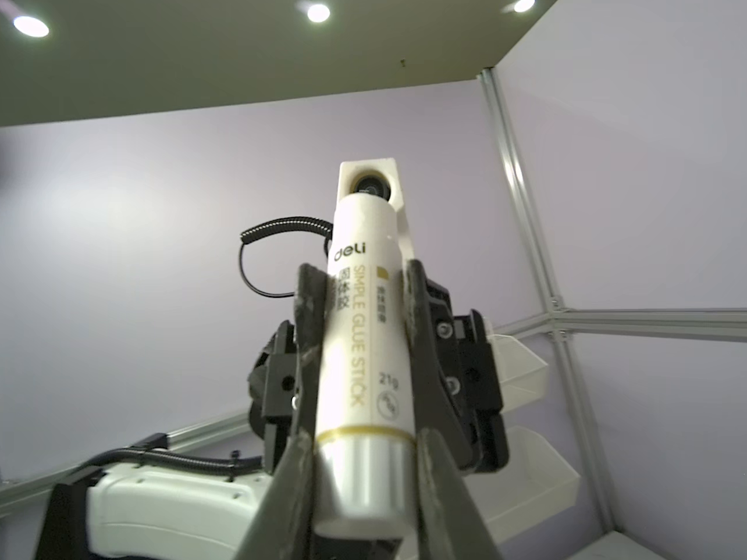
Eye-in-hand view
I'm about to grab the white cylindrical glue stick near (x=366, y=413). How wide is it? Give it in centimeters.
Roughly 2.3 centimeters.
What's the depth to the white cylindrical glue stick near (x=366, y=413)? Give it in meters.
0.087 meters from the camera.
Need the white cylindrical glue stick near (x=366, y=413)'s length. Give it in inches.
Probably 3.7 inches.
